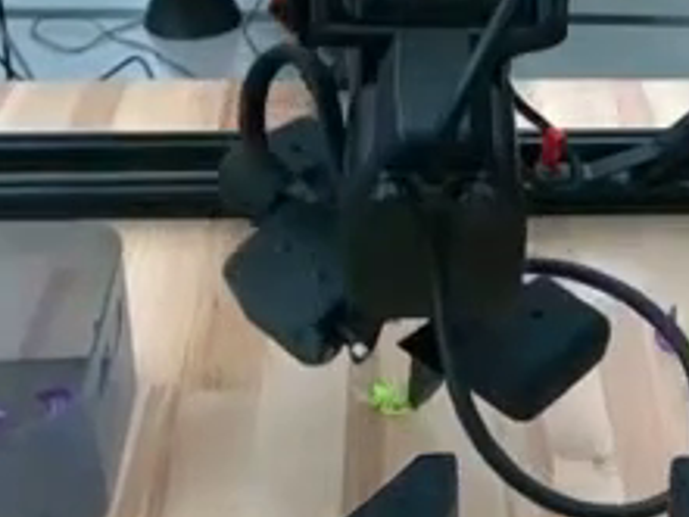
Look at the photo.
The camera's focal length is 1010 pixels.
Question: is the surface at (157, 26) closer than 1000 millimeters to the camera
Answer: Nope.

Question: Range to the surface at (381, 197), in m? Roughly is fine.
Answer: 0.29 meters from the camera.

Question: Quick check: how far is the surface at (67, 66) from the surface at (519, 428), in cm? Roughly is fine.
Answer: 233 centimeters or so.

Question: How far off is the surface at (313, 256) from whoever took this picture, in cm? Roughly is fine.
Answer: 39 centimeters, roughly.

